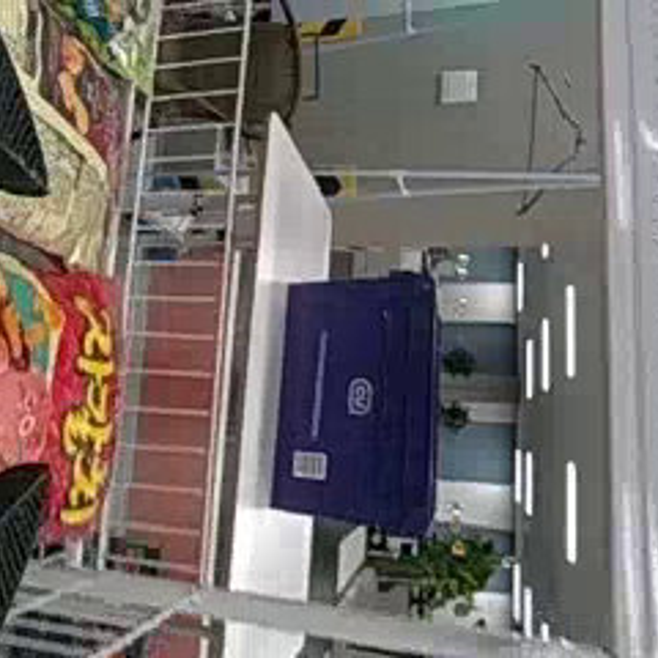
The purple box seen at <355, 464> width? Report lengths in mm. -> It's about 329 millimeters across.
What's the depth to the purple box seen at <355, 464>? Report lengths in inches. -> Estimated at 47.2 inches.
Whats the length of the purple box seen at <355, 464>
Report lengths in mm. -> Around 491 millimeters long.
